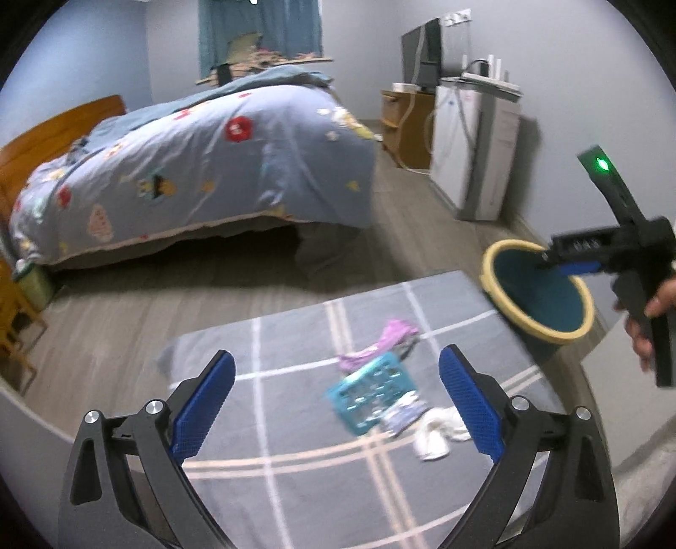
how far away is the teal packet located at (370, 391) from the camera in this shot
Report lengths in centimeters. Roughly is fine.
about 28 cm
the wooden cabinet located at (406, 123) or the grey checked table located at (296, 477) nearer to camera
the grey checked table
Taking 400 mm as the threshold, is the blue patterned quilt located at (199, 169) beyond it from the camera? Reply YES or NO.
YES
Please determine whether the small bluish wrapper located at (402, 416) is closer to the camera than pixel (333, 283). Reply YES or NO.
YES
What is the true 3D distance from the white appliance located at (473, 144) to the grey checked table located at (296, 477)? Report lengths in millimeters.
about 1077 mm
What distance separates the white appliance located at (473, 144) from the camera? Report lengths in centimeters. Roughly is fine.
about 79 cm
